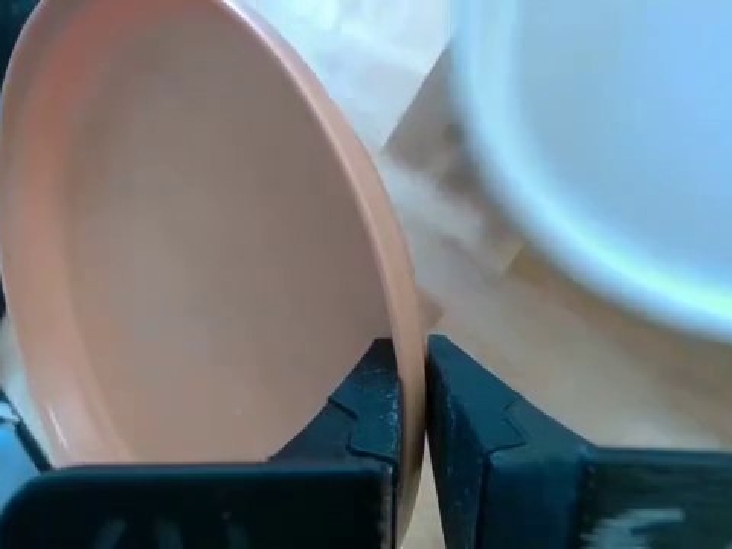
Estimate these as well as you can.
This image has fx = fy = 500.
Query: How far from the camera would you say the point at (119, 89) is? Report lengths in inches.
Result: 6.0
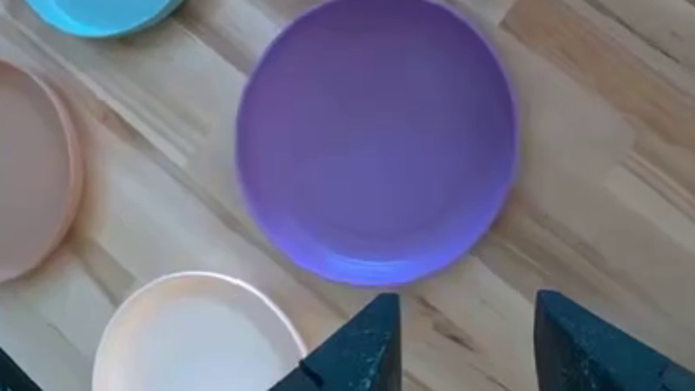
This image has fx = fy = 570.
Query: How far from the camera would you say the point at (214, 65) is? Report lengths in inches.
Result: 17.9
